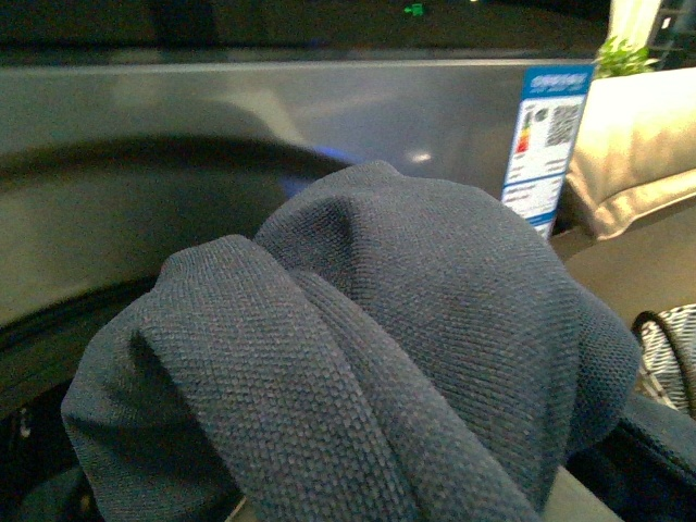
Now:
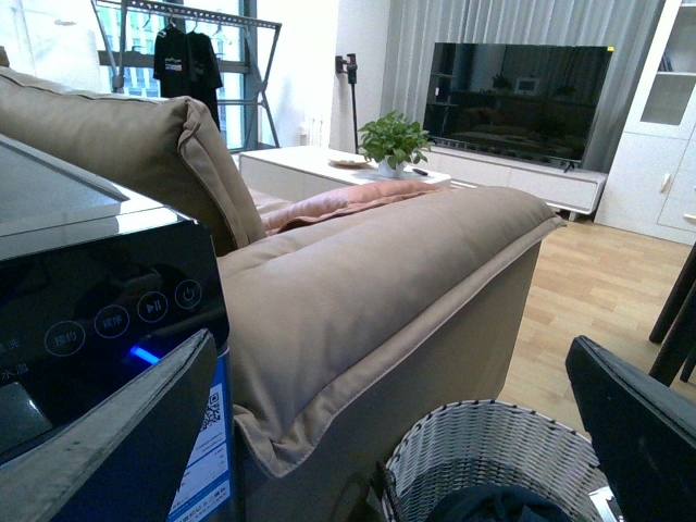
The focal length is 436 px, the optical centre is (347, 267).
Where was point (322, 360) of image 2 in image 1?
[627, 161]
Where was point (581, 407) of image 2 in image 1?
on the gripper
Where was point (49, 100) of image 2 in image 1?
out of view
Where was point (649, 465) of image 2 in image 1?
on the gripper
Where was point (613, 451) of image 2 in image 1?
on the gripper
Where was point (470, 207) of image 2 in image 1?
out of view
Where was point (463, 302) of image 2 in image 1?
out of view
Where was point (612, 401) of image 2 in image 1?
on the gripper
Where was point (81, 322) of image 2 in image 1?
out of view
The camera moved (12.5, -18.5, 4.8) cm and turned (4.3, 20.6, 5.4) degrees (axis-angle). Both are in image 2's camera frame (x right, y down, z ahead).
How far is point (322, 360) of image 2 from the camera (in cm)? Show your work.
Same point in image 1: (627, 161)
Lens distortion: small
Without the rotation = (627, 161) rotated by (-4.3, -20.6, -5.4) degrees = (431, 192)
Parallax in y = 192 - 360 = -168 px
Pixels from centre = 192 - 267 = -75 px
Depth = (focal length × move down - pixels from centre × move ahead) / parallax = (436 × (-18.5) - (-75) × 4.8) / (-168) = (-8066 - (-360)) / (-168) = -7706 / (-168) = 45.9 cm
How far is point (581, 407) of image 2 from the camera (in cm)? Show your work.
Same point in image 1: it moves with the camera, so can't triangulate
Estimated depth ≈ 9.5 cm
